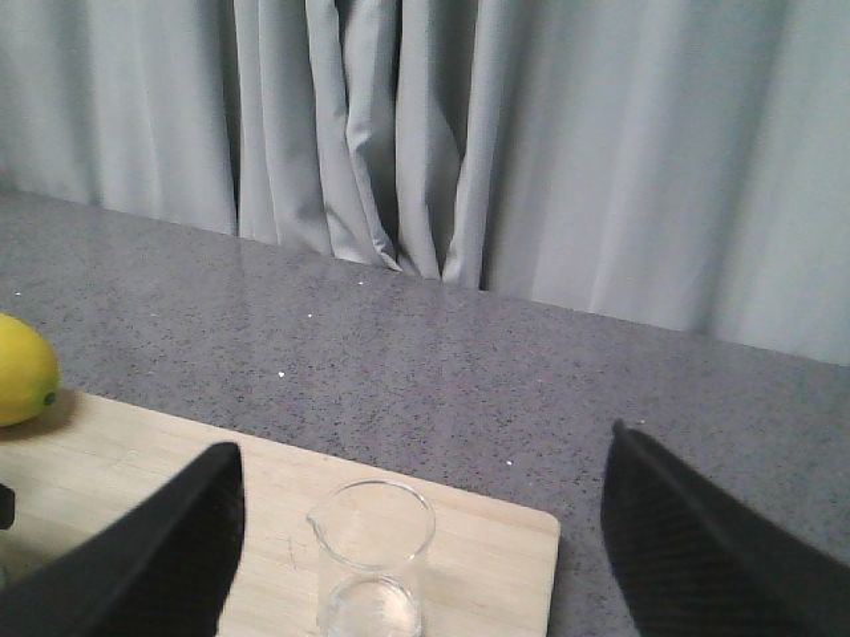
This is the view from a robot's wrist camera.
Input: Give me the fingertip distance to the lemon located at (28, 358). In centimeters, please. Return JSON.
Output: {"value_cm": 33.8}
